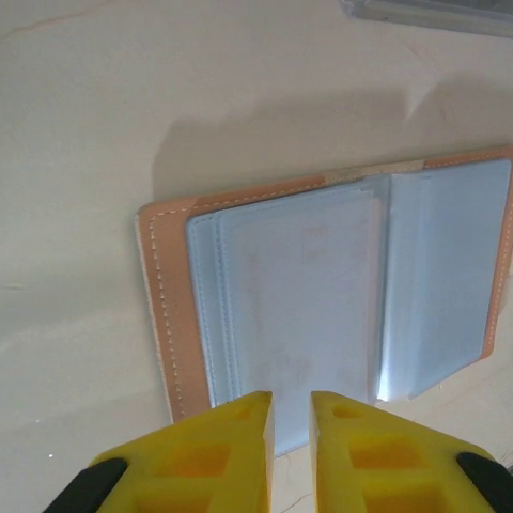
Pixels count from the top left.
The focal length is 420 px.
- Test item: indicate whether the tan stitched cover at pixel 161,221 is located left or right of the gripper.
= left
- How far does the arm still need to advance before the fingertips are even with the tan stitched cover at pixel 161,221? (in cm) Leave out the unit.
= 3.8
